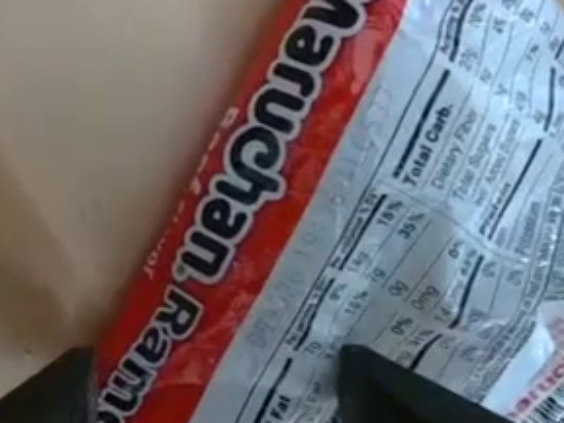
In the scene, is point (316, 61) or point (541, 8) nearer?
point (316, 61)

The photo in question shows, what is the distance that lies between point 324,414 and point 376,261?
0.101 ft

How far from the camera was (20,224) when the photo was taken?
0.323 feet

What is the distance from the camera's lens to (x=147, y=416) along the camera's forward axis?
0.11 metres

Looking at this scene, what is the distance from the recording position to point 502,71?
0.394ft

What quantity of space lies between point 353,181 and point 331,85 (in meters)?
0.02

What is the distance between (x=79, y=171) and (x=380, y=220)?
0.169ft

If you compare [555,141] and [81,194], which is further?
[555,141]

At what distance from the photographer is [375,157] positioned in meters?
0.11

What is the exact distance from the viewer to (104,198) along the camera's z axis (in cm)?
10.6

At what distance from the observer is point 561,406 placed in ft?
0.53

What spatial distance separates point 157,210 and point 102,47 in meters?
0.03

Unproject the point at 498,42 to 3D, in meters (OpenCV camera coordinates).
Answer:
(0.036, -0.028, 0.119)

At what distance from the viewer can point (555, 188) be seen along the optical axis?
0.14m

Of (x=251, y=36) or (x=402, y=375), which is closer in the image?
(x=402, y=375)

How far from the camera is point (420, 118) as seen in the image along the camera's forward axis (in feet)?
0.36

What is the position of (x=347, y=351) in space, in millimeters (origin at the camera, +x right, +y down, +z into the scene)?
(10, 23, 107)
